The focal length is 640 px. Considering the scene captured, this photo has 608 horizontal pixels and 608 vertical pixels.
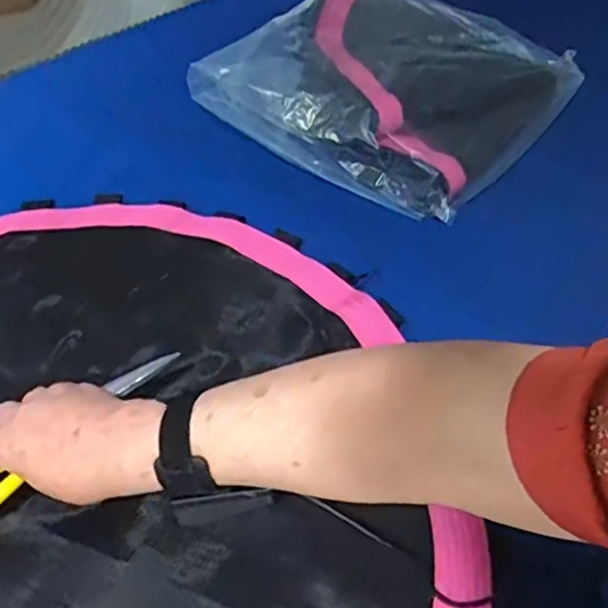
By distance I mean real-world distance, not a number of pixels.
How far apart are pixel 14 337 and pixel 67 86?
0.42m

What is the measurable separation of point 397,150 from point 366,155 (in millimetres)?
41

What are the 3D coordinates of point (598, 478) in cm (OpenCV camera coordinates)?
(12.3, 7.3, 26.9)

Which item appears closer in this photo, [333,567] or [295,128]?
[333,567]

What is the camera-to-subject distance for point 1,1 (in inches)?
90.66

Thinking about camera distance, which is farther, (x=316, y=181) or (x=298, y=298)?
(x=316, y=181)

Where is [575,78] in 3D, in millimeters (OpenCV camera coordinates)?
(359, -297, 829)

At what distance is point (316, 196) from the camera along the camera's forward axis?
0.79 m

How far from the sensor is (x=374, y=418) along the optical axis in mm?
330

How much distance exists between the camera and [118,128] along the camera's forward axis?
2.878ft

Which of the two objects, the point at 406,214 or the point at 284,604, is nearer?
the point at 284,604

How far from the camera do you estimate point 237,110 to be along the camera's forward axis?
0.81m

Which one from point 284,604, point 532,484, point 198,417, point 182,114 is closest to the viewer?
point 532,484

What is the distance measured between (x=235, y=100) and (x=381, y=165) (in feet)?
0.72

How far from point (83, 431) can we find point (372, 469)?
0.654 feet

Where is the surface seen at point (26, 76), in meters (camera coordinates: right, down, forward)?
(-0.389, -0.320, 0.889)

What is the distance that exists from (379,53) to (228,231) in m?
0.34

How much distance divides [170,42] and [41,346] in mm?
481

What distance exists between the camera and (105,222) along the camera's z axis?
722mm

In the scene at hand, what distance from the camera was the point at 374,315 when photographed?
60.3cm

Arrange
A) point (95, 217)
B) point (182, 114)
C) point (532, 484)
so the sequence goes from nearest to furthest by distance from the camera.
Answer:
point (532, 484), point (95, 217), point (182, 114)

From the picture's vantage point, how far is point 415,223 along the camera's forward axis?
731mm

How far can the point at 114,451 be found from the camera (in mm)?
408
